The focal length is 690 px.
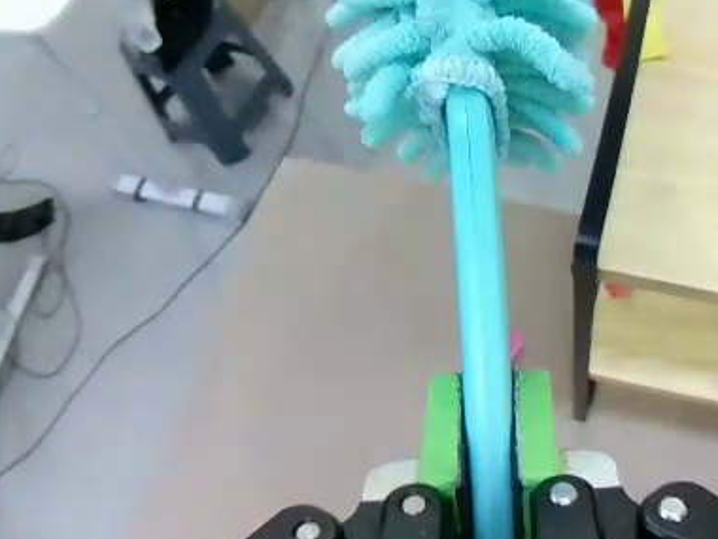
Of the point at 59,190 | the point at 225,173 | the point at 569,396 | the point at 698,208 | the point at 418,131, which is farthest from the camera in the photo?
the point at 59,190

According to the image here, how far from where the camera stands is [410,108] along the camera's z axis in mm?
145

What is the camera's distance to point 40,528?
5.454ft

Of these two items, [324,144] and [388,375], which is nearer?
[388,375]

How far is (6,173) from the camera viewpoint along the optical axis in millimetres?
2307

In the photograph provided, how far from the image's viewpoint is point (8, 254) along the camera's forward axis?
2117 millimetres

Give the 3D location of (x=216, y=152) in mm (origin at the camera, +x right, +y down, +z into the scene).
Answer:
(-423, -337, 1969)

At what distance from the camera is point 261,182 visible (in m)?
1.965

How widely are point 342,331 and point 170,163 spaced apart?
154.7 centimetres

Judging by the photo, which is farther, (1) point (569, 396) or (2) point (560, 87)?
(1) point (569, 396)

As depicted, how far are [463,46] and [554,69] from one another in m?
0.020

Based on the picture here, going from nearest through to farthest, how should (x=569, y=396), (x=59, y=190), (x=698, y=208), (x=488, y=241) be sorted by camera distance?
(x=488, y=241) < (x=698, y=208) < (x=569, y=396) < (x=59, y=190)

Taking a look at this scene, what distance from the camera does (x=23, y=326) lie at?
1970mm

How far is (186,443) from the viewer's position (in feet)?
2.257

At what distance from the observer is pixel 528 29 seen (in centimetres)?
12.9

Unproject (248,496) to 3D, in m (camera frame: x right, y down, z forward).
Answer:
(-0.111, 0.222, 0.645)

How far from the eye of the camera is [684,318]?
437mm

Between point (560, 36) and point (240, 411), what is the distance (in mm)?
602

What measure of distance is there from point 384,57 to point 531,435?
8.2 centimetres

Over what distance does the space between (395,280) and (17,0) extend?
3.442 ft

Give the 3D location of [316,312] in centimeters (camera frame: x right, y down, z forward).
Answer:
(-4.4, 4.5, 70.6)

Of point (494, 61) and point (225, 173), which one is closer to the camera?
point (494, 61)

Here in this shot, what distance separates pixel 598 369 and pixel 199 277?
1.537 metres
